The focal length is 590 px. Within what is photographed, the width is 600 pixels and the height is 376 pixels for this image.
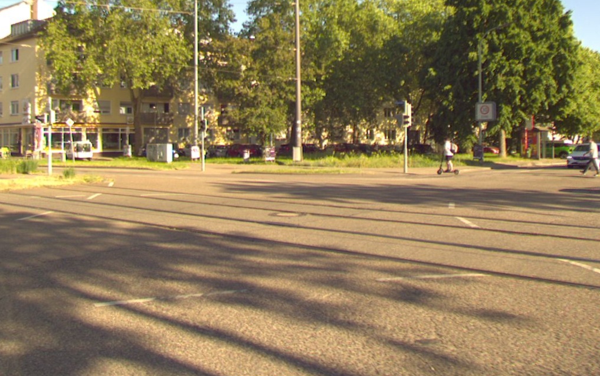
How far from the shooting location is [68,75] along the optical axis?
55.3 m

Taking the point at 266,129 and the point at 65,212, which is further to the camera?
the point at 266,129

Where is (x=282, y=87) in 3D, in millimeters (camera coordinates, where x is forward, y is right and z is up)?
(43074, -1296, 7219)

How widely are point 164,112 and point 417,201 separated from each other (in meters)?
57.2

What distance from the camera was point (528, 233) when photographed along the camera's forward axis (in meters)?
9.38

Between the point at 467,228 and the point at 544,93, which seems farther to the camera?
the point at 544,93

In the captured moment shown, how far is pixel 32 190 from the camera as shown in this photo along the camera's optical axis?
18271 millimetres

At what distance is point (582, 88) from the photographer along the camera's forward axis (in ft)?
149

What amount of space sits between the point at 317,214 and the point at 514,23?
36171 millimetres

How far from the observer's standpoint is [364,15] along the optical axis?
50.2 metres

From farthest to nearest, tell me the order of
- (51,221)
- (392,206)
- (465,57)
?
(465,57), (392,206), (51,221)

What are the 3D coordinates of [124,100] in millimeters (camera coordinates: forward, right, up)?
(64433, -19691, 9411)

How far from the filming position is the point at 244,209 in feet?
42.1

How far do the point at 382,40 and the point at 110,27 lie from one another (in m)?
27.3

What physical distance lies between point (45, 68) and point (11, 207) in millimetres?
52103

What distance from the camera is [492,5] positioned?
139 ft

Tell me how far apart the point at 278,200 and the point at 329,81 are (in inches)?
1522

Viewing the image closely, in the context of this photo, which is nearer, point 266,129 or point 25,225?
point 25,225

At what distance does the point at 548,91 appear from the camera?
4261 cm

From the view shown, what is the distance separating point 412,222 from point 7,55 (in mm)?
64432

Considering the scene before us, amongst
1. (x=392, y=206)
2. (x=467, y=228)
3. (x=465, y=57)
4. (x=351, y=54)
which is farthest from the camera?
(x=351, y=54)

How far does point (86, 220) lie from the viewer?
11.1m

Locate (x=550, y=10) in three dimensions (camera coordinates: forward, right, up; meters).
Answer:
(43.98, 18.71, 12.92)
